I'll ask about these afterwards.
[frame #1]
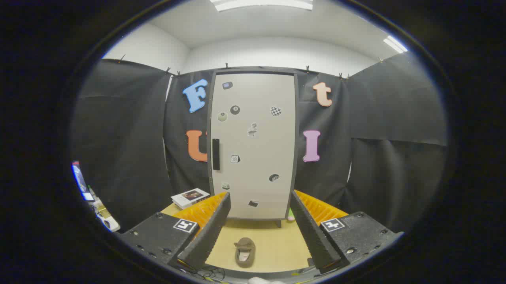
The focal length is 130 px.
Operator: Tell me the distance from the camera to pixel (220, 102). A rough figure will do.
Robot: 510 mm
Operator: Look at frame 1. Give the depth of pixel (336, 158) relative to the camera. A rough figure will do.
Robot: 1077 mm
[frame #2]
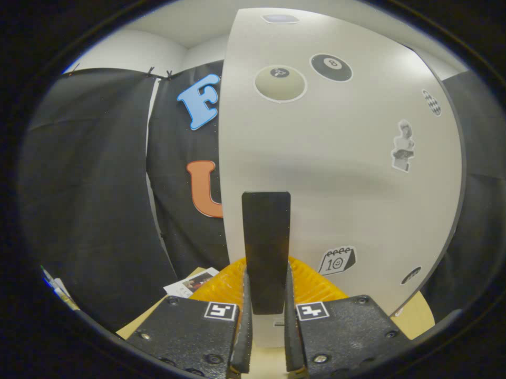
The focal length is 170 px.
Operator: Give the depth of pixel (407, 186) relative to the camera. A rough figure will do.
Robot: 128 mm
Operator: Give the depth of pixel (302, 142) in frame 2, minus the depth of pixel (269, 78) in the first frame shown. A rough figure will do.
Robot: -348 mm
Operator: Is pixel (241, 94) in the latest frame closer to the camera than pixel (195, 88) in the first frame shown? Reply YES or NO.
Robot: YES
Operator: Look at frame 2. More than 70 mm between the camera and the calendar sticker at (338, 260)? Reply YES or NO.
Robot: YES
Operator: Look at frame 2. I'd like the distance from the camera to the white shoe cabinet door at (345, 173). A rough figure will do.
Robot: 140 mm
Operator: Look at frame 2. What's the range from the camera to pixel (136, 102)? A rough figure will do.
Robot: 801 mm
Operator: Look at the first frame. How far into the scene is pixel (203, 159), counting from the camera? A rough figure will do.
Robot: 1084 mm
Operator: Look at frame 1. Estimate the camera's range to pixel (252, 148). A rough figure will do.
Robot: 528 mm
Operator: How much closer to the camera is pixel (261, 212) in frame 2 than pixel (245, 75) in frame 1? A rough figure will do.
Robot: 385 mm
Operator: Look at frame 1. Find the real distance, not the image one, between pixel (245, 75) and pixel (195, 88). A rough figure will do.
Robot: 906 mm
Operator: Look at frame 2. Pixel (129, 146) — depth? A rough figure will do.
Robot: 812 mm
